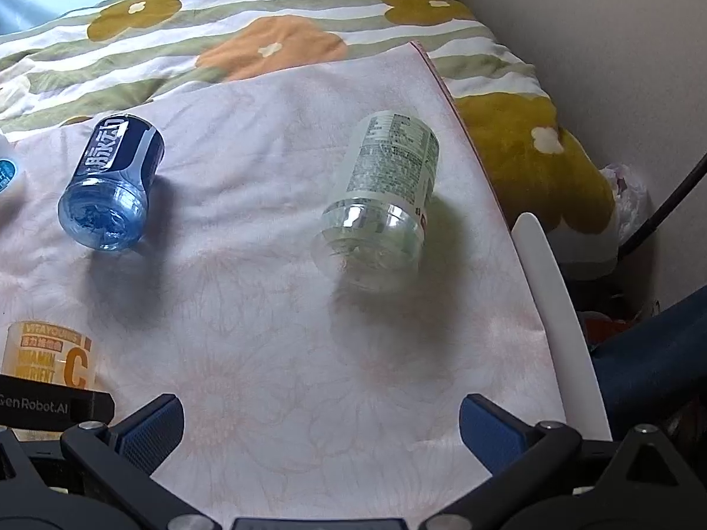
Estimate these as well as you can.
In reality, the white container at (x=369, y=245) is 2.1 inches wide.
The distance from the blue bottle at (x=104, y=202) to the pale cloth at (x=319, y=396) is 7.1 inches.
